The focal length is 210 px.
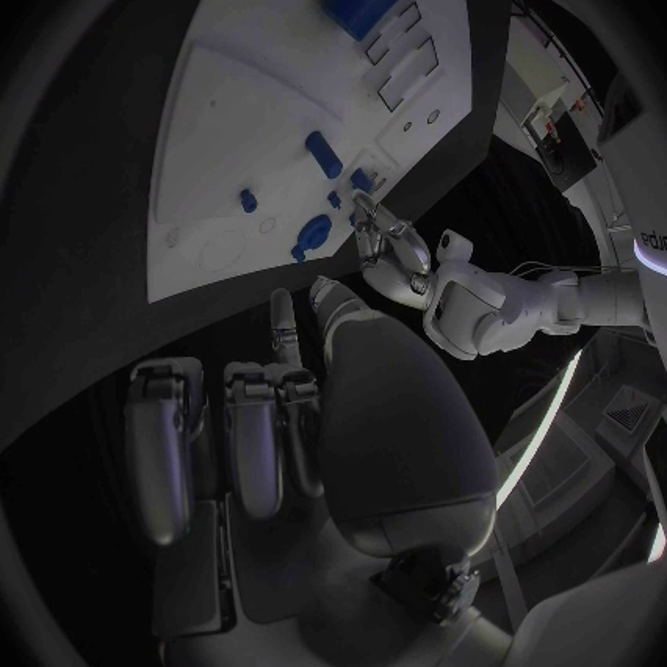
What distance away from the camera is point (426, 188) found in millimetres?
491

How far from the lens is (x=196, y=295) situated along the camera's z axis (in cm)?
26.2

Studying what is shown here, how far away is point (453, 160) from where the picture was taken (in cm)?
41.2

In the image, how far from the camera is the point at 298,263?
16.47 inches

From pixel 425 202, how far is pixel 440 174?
137mm

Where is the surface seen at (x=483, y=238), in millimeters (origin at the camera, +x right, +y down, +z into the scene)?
(929, -480, 1068)

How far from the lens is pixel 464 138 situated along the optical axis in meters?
0.336

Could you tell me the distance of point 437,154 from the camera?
0.349m

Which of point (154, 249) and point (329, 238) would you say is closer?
point (154, 249)

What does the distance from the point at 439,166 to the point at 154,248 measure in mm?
553

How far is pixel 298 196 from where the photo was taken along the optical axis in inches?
9.10

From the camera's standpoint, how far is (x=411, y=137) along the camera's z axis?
0.791ft

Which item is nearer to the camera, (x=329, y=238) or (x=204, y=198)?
(x=204, y=198)

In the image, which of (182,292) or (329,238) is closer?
(182,292)

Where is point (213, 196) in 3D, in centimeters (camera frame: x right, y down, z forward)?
(-9.8, -9.1, 14.3)

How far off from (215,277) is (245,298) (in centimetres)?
12.7

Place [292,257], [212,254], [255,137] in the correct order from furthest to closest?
[292,257] → [212,254] → [255,137]

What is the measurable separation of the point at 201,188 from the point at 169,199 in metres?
0.025

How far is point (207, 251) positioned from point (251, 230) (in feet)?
0.182

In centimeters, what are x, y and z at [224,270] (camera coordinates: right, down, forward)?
(-14.7, -7.0, 25.8)

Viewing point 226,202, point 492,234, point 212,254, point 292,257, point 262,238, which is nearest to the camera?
point 226,202

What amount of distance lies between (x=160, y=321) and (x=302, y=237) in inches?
9.25

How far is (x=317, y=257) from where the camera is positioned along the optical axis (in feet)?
1.465
